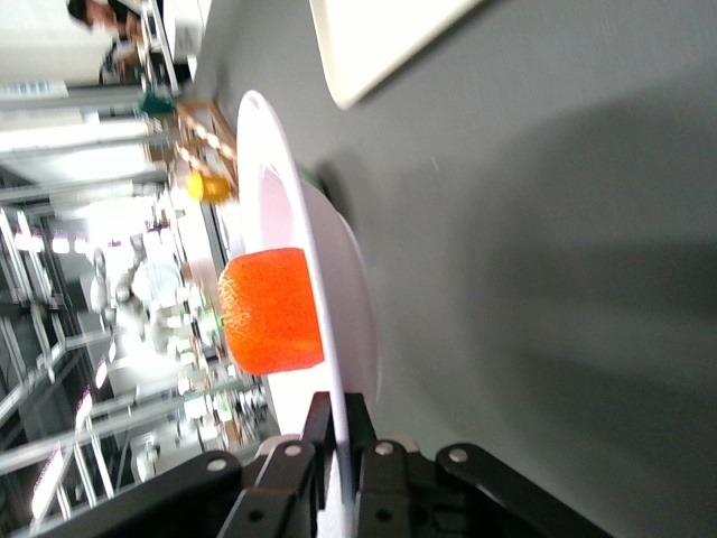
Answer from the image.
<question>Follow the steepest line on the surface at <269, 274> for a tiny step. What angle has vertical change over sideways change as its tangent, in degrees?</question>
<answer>roughly 82 degrees</answer>
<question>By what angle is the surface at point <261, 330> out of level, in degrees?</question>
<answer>roughly 66 degrees</answer>
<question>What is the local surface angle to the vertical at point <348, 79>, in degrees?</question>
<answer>roughly 84 degrees</answer>
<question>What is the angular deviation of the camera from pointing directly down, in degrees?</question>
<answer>roughly 66 degrees</answer>
